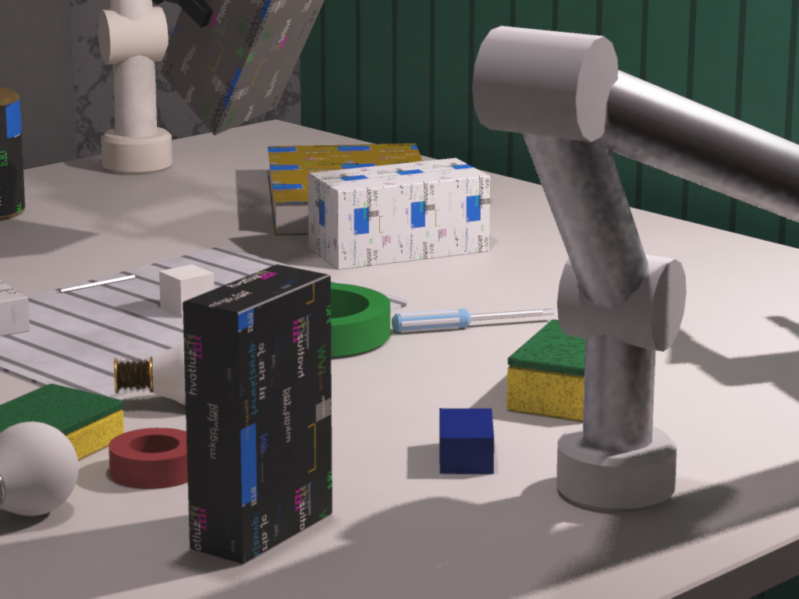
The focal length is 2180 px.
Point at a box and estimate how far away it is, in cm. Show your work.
Location: (258, 411)
Opposite edges: (256, 272), (259, 555)
Apparent size = √((259 - 256)² + (555 - 272)²) = 283 px
Real size ≈ 16.4 cm
Distance from the camera = focal length × real size / apparent size = 2180 × 16.4 / 283 = 126.3 cm
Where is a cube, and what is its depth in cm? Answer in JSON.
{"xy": [182, 286], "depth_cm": 167.2}
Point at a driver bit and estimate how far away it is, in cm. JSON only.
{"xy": [97, 284], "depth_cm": 175.6}
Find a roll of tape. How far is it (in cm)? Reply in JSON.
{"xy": [149, 458], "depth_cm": 135.6}
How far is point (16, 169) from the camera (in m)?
1.954
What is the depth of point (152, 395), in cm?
152.1
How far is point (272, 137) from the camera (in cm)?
226.7
